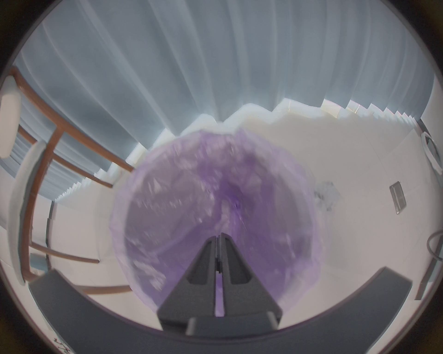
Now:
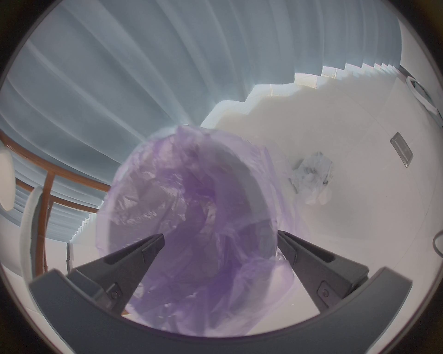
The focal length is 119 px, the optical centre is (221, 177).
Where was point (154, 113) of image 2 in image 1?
[182, 96]
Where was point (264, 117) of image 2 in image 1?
[286, 133]
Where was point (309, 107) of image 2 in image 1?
[328, 135]
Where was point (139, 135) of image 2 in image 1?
[162, 114]
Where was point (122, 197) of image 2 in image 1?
[153, 180]
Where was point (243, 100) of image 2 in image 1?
[271, 110]
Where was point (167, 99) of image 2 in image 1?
[201, 87]
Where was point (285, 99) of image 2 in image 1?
[309, 122]
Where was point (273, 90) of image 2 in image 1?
[300, 109]
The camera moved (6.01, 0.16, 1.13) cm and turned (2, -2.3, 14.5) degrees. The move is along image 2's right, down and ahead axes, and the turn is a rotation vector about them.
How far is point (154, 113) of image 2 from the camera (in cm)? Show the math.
Same point in image 1: (182, 96)
Lens distortion: too large to triangulate
Depth by eye ≈ 39.6 cm
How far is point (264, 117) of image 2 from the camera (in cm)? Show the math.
Same point in image 1: (286, 133)
Lens distortion: too large to triangulate
Depth by eye ≈ 39.2 cm
